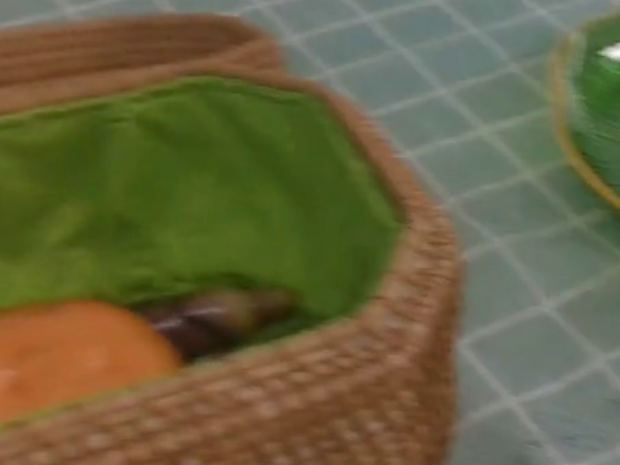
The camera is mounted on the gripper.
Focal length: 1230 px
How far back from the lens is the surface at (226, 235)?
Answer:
506 millimetres
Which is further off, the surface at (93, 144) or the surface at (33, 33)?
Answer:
the surface at (33, 33)
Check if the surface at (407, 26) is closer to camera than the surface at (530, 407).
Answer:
no
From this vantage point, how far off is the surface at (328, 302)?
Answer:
487 millimetres
